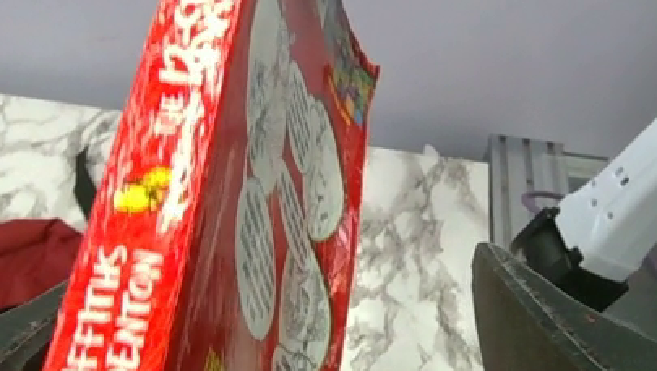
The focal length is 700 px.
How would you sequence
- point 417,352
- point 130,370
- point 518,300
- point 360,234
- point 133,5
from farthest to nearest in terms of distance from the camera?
point 133,5 > point 360,234 > point 417,352 > point 518,300 > point 130,370

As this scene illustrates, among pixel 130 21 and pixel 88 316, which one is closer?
pixel 88 316

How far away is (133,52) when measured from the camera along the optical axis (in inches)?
34.11

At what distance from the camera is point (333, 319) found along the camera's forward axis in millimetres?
219

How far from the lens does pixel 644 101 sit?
806 millimetres

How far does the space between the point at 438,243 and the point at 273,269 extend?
58.6cm

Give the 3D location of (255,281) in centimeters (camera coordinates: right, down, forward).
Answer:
(-1.5, 2.0, 14.9)

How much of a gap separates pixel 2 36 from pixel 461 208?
1.985 ft

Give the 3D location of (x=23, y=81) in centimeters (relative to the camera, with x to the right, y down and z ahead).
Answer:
(-39.9, -13.6, 92.2)

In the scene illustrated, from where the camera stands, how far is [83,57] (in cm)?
88.3

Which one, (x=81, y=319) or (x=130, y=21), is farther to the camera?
(x=130, y=21)

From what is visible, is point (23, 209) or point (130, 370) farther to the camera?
point (23, 209)

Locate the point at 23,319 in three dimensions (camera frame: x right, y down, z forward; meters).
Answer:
(-0.044, 0.020, 0.103)

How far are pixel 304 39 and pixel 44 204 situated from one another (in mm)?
631

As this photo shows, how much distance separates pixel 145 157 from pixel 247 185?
0.034 meters

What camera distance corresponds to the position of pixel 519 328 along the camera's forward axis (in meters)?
0.101

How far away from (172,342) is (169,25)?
0.188ft

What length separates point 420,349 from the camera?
63.7 centimetres

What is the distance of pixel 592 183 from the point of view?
20.70 inches

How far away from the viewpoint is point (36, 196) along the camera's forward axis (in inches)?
29.85

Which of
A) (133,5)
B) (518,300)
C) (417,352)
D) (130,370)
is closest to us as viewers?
(130,370)

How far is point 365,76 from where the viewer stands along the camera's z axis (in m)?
0.276

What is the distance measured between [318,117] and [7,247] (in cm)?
50.5
